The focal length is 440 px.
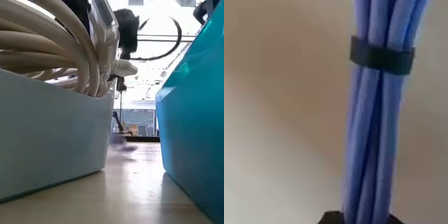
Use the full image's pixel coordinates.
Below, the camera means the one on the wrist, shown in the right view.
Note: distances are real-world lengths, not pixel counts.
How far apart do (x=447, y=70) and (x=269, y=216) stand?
63 millimetres

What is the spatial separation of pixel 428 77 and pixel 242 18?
46 mm

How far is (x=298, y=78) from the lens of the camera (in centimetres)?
10.9

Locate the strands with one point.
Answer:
[362,193]

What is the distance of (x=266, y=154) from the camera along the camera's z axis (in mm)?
117

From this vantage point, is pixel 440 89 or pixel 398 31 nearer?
pixel 398 31

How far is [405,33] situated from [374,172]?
2.7cm

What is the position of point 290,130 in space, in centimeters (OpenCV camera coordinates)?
(-1.2, 0.5, 11.4)

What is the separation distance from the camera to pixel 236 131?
0.117 metres

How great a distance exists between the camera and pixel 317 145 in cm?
11.4

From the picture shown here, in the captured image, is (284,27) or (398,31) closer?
(398,31)

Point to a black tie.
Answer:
(381,53)

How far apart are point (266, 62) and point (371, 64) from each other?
0.115 ft

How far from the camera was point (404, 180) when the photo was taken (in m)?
0.112

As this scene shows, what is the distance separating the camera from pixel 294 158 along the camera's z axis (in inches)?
4.56

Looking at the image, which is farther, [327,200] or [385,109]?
[327,200]

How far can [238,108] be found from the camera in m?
0.115

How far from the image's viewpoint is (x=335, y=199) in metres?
0.119

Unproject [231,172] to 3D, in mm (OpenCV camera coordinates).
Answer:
(-29, 17, 121)
